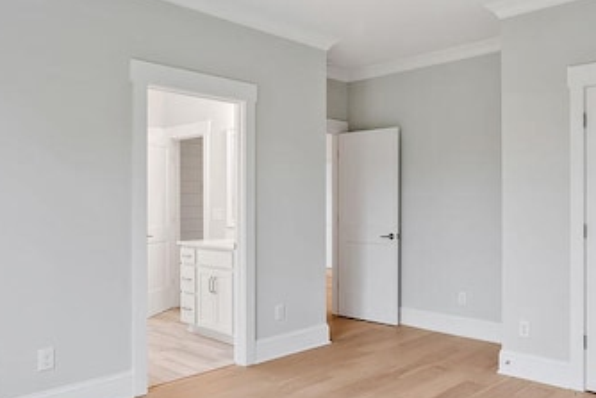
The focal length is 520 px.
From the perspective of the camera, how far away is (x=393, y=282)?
5290mm

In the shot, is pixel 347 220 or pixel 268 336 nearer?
pixel 268 336

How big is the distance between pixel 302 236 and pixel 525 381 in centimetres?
212

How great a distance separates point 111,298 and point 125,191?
68 cm

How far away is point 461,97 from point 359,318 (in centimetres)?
256

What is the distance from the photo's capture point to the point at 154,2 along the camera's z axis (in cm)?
372

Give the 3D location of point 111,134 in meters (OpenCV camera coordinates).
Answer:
(-1.14, -0.40, 3.51)

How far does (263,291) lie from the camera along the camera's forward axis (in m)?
4.29

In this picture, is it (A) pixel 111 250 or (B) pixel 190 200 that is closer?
(A) pixel 111 250

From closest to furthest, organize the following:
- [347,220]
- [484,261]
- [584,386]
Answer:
1. [584,386]
2. [484,261]
3. [347,220]

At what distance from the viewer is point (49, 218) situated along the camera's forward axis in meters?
3.27

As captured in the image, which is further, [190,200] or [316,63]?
[190,200]

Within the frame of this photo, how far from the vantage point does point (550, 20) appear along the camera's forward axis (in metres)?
3.48

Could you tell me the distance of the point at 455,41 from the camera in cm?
468

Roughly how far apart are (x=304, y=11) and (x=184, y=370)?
2.89 m

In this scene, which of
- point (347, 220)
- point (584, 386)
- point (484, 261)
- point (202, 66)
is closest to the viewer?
point (584, 386)

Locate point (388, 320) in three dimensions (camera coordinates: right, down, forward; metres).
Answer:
(0.95, 1.26, 5.33)

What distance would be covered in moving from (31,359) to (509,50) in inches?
145

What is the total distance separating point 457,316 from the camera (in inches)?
191

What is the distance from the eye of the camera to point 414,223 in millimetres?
5242

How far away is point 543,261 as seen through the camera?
3.50m

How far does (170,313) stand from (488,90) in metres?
4.27

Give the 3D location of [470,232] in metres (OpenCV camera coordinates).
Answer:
(1.64, 0.32, 4.76)
